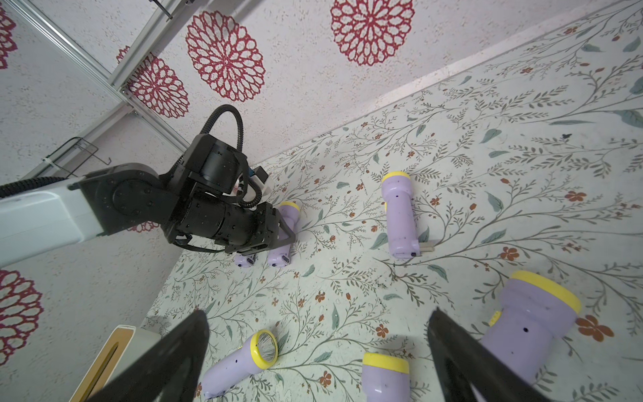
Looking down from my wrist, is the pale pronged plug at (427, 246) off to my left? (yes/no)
no
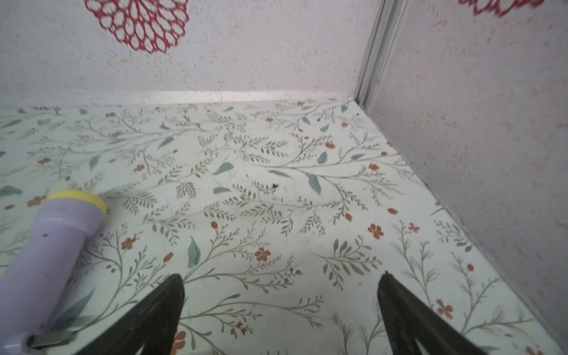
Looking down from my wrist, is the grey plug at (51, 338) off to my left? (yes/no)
yes
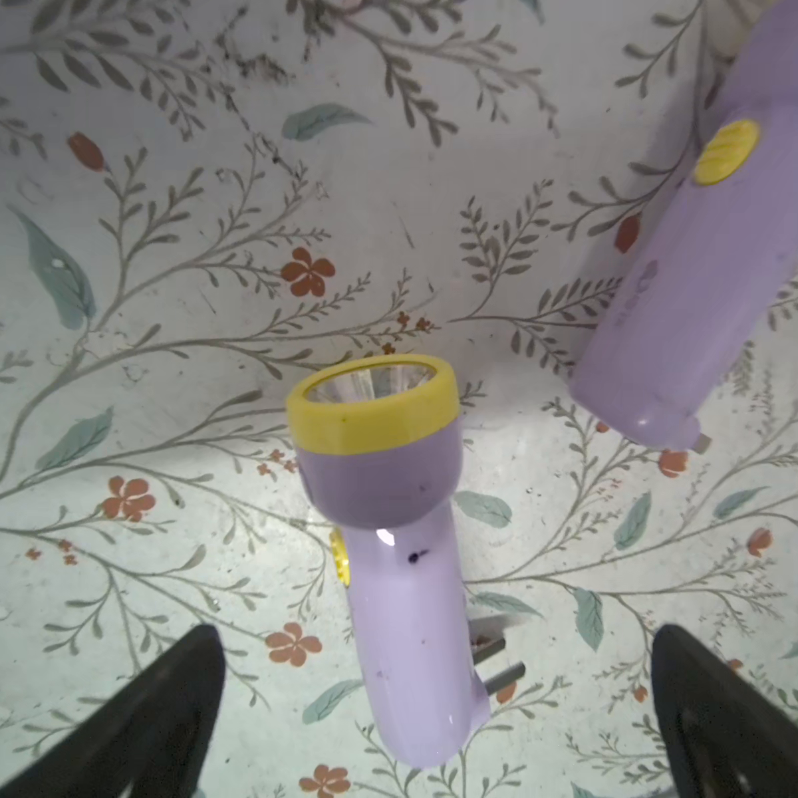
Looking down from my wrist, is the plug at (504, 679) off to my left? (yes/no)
no
